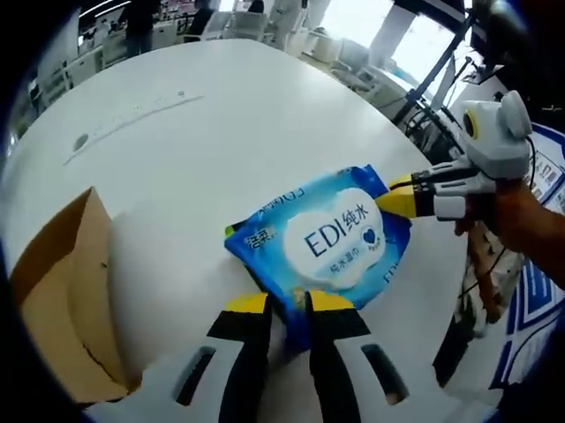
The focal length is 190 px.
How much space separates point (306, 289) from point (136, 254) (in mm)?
153

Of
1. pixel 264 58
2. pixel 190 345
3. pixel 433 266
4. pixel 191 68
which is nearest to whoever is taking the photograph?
pixel 190 345

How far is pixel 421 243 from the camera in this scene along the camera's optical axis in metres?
0.235

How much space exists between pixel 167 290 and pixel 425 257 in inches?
12.83

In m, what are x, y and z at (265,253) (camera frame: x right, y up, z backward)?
(-0.017, -0.030, -0.128)

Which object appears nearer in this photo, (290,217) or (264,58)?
(290,217)

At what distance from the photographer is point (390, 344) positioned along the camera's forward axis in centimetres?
14.6

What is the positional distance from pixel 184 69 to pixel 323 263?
520 millimetres

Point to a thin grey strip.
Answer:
(134, 121)

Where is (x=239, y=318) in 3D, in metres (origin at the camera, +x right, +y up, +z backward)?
(-0.025, -0.055, -0.080)

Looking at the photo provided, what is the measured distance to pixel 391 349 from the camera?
0.467 ft

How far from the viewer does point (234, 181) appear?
192 mm

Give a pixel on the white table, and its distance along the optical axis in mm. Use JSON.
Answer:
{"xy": [222, 132], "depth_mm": 224}

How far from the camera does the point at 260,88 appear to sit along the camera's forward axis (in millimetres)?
317

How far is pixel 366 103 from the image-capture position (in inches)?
18.13

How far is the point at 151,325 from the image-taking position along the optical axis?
9.9 cm

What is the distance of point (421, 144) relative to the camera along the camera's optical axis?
149.6 cm

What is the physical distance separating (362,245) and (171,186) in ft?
0.643

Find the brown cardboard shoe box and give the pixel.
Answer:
(62, 291)

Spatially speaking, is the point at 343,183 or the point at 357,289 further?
the point at 343,183
